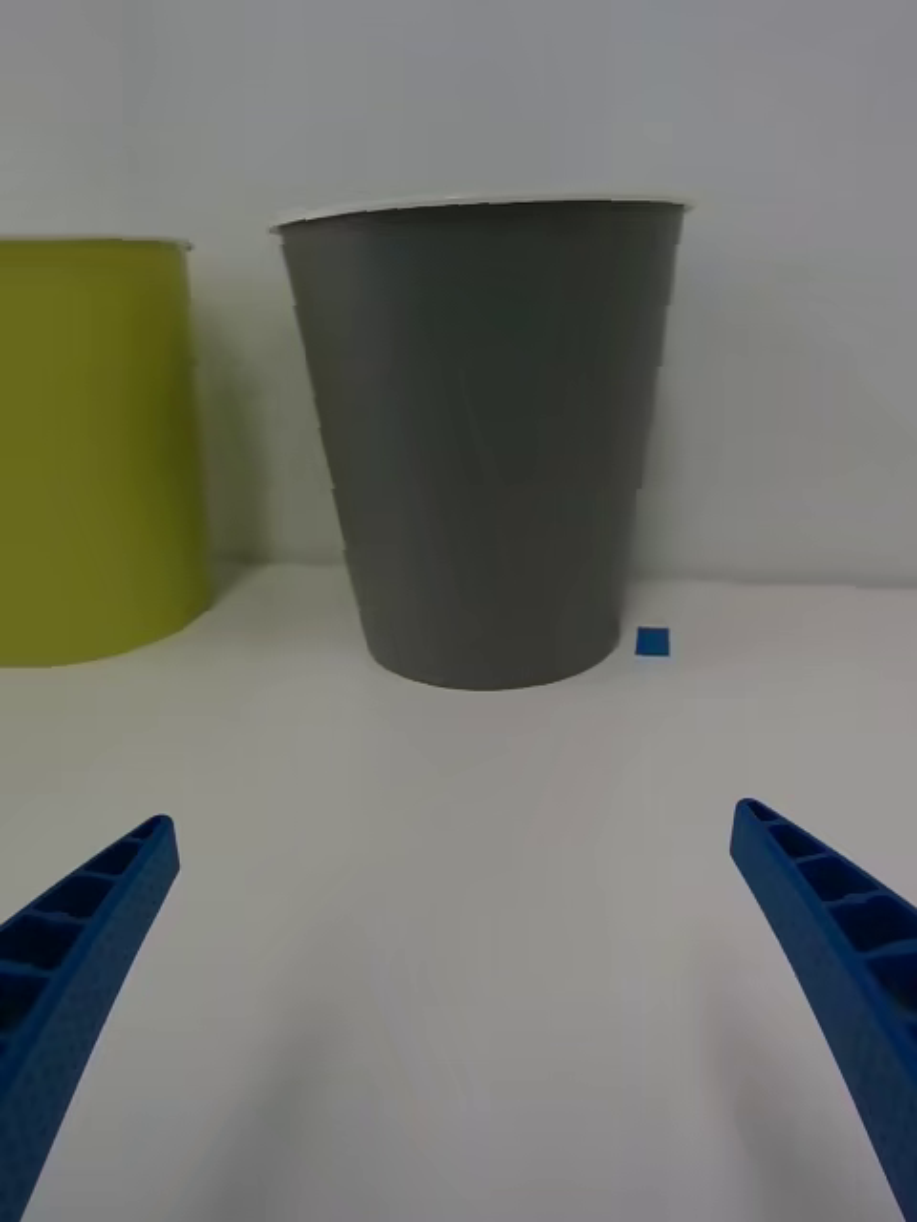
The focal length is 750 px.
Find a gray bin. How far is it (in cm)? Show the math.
Pixel: (486, 422)
Edge pixels: (481, 204), (495, 687)
Span in the image = √((495 - 481)² + (687 - 204)²) = 483 px
Real span ≈ 22.4 cm
Distance = focal length · real span / span in the image = 750 · 22.4 / 483 = 34.8 cm
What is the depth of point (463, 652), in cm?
38.7
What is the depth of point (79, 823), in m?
0.31
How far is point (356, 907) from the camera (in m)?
0.26
